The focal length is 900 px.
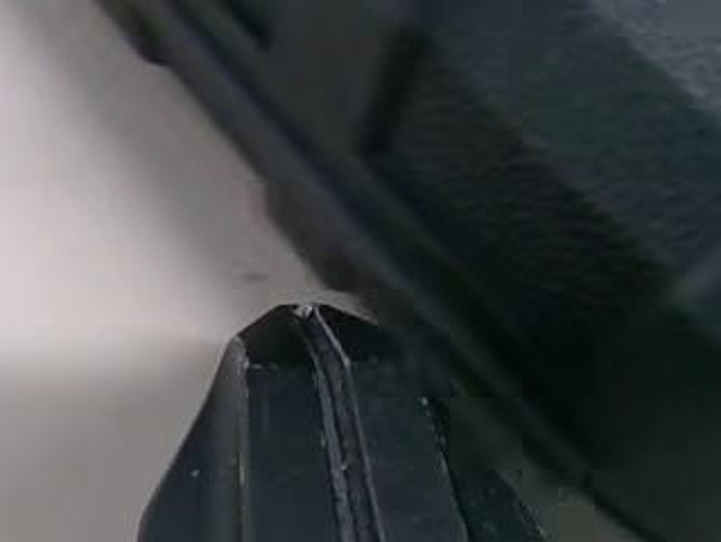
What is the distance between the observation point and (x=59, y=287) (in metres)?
0.11

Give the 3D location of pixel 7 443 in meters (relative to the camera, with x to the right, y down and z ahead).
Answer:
(-0.040, 0.020, 0.096)

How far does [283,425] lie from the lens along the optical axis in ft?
0.23

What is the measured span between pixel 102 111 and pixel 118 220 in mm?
18

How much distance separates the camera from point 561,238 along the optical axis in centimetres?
6.4

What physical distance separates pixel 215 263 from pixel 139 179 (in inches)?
0.64

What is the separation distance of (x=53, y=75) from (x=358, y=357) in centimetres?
7.3

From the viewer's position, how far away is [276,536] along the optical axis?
2.40 inches

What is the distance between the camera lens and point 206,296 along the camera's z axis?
0.11 meters

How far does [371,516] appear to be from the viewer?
0.208 ft

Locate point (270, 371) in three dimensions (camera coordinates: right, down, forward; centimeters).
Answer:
(-0.8, 0.9, 7.6)

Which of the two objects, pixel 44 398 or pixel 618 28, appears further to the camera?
pixel 44 398

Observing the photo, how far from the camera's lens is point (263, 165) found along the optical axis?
0.298 feet

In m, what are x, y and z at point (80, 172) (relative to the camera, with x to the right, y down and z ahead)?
(-0.037, -0.013, 0.115)

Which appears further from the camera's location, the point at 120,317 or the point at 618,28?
the point at 120,317

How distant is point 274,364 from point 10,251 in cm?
4.9

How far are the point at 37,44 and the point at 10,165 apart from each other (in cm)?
2.1

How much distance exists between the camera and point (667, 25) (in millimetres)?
65

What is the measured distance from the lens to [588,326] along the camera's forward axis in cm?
7.0
